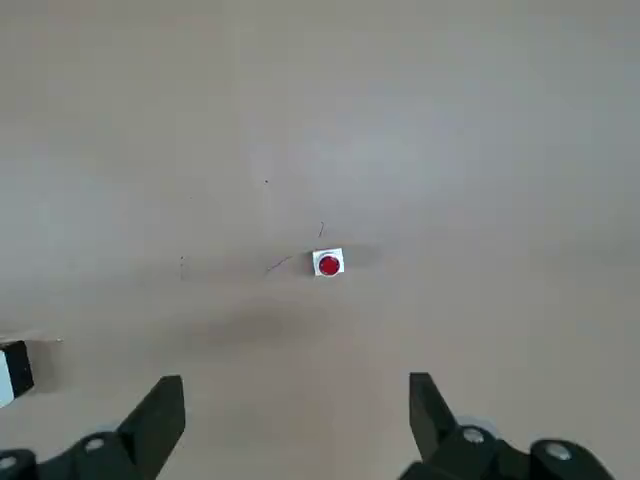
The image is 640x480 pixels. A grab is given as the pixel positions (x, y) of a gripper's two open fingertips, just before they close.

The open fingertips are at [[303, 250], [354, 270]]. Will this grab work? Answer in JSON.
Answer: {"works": true}

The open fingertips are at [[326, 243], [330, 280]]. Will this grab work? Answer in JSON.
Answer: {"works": true}

